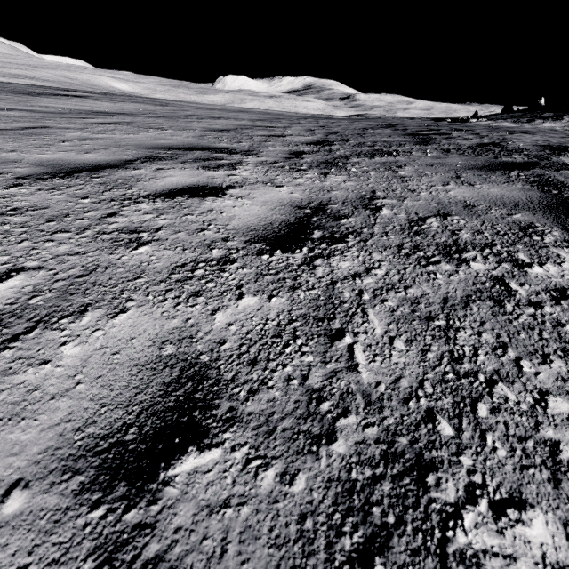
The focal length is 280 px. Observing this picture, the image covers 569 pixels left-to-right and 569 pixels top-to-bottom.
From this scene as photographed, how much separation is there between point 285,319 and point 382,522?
718 mm

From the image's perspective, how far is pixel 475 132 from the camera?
748cm

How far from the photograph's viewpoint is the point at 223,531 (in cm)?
63

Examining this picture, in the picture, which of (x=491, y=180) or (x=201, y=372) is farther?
(x=491, y=180)

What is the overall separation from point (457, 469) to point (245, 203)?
6.73 ft

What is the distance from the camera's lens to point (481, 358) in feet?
3.44

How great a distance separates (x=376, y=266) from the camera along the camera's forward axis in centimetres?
158

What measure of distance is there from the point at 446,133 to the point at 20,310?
351 inches

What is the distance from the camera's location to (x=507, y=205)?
237 centimetres

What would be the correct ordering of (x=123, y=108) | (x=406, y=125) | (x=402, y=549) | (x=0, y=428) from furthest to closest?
(x=406, y=125)
(x=123, y=108)
(x=0, y=428)
(x=402, y=549)

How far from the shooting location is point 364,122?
1149 cm

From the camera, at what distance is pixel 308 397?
92cm

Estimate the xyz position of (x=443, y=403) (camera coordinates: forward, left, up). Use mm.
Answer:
(904, -504, -377)

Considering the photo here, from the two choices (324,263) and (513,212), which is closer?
(324,263)

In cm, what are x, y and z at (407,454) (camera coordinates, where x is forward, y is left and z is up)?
(78, -34, -47)

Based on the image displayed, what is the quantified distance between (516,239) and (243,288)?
181 centimetres

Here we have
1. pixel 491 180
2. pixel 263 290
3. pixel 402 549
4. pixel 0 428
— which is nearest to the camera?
pixel 402 549

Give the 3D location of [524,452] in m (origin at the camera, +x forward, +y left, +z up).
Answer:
(0.78, -0.66, -0.46)

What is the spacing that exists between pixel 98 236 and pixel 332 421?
5.28ft

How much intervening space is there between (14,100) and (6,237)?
10.1 meters

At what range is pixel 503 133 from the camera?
7.86 m

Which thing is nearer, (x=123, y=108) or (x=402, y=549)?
(x=402, y=549)

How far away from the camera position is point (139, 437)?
78 cm
